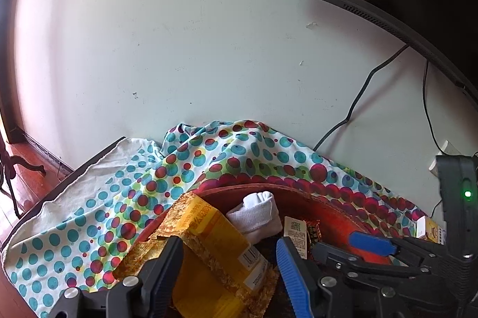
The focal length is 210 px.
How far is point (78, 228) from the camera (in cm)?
32.2
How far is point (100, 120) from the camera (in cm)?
59.8
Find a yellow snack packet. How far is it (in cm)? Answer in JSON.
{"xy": [224, 289], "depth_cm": 17.2}
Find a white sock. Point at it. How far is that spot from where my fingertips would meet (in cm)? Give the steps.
Where the fingertips would meet: pixel (228, 238), depth ≈ 13.1 cm
White sock: pixel (254, 218), depth ≈ 21.9 cm
Ahead = object depth - fingertip depth = 21.9 - 13.1 = 8.8 cm
Right of the fingertips ≈ 2.7 cm
Down from the fingertips ≈ 0.2 cm
Total distance = √(ahead² + right² + down²) = √(8.8² + 2.7² + 0.2²) = 9.2 cm
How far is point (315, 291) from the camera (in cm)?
6.9
